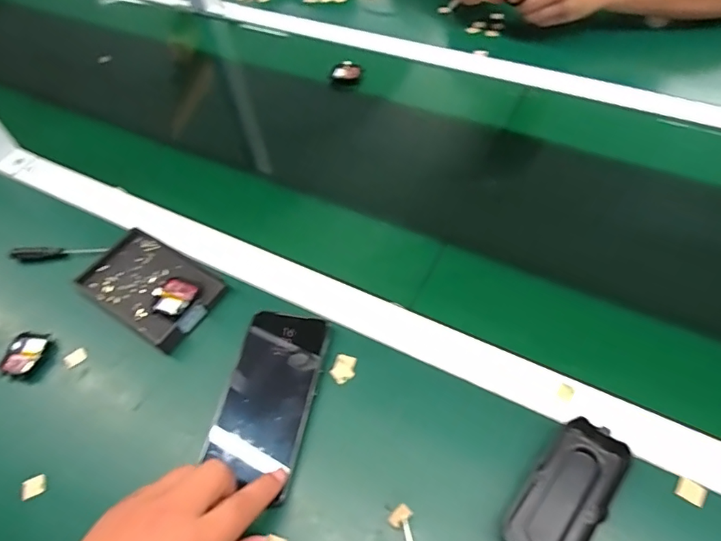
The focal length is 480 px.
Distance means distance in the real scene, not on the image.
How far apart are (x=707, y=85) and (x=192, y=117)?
3.657 feet

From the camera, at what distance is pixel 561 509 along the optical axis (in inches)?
14.13

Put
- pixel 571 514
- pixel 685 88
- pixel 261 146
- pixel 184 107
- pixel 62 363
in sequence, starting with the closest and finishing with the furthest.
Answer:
pixel 571 514 < pixel 62 363 < pixel 685 88 < pixel 261 146 < pixel 184 107

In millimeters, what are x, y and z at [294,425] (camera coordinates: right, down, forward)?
(-55, 131, 408)

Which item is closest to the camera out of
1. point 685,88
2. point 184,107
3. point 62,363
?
point 62,363

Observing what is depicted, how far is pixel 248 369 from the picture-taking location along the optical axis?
435 mm

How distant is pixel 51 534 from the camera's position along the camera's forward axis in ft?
1.282

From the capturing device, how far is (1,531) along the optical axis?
39.1cm

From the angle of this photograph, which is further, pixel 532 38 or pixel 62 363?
pixel 532 38

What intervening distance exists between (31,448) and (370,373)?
0.303 meters

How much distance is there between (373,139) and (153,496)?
1.791ft

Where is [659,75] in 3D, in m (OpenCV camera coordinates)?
(0.454, -0.295, 0.735)

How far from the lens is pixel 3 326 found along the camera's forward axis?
1.641ft

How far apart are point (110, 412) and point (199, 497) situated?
162 mm

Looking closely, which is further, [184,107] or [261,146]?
[184,107]

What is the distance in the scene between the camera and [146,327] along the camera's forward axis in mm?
473

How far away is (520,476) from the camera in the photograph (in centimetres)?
37.4

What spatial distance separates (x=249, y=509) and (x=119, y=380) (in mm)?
198

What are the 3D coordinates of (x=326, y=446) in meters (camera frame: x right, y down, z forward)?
(-0.029, 0.148, 0.409)

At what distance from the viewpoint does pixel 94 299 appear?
1.632 feet

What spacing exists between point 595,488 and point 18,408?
1.636ft

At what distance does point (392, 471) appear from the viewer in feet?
1.289

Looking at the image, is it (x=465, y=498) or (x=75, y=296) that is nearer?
(x=465, y=498)
